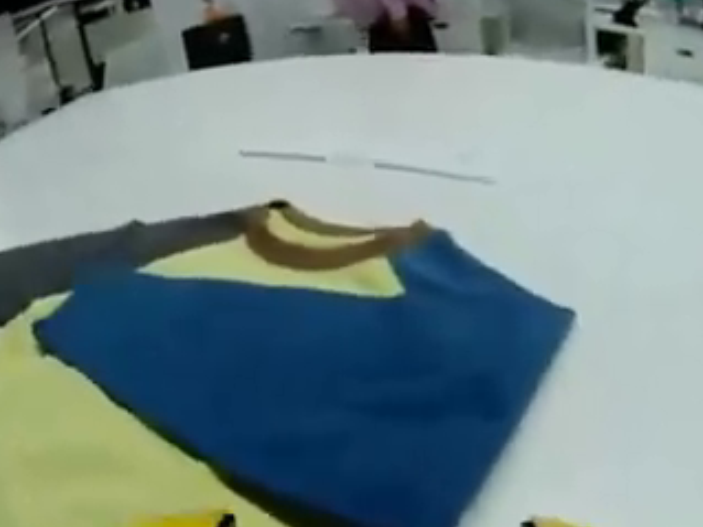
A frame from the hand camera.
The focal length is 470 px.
(1) How far does the camera sit from the surface at (265, 448)?
[A] 4 centimetres [B] 18 centimetres [C] 8 centimetres [D] 39 centimetres
Solution: B
(2) What distance separates the surface at (100, 100) from the surface at (62, 525)?
[A] 282 centimetres [B] 155 centimetres
Solution: B
(3) depth of the surface at (7, 98) relative to the surface at (228, 69), how much more
[A] 468 centimetres [B] 88 centimetres [C] 153 centimetres [D] 268 centimetres
Solution: D
(4) The surface at (100, 100) and the surface at (479, 192): which is further from the camera?
[A] the surface at (100, 100) [B] the surface at (479, 192)
Solution: A
(5) Depth estimate for the surface at (49, 300), please.
[A] 54 centimetres [B] 9 centimetres [C] 30 centimetres [D] 16 centimetres
Solution: C
